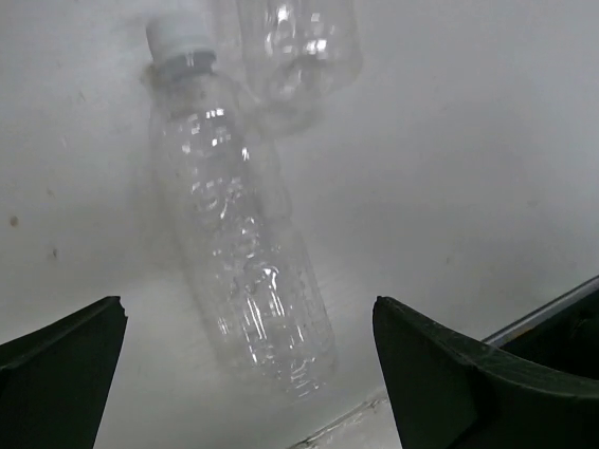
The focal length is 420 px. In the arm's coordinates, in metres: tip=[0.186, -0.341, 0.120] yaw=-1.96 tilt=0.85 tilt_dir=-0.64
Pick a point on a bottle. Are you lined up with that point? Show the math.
Bottle: at (216, 166)
Where the gripper would land, going straight down: (205, 274)
Offset right in the image ~ 0.007 m
Offset up in the image ~ 0.063 m
Image right, in the arm's axes = (cos(yaw), sin(yaw)) = (cos(-1.96), sin(-1.96)) = (-0.379, -0.925)
Image up, in the arm's axes = (-sin(yaw), cos(yaw)) = (0.925, -0.379)
Move = offset right * image right + offset up * image up = 0.007 * (-0.379, -0.925) + 0.063 * (0.925, -0.379) = (0.056, -0.030) m
New position = tip + move = (0.186, -0.341) + (0.056, -0.030) = (0.242, -0.371) m
Length of the move = sqrt(0.056**2 + (-0.030)**2) = 0.064 m
Lined up (within 0.02 m)? 0.064 >= 0.02, so no
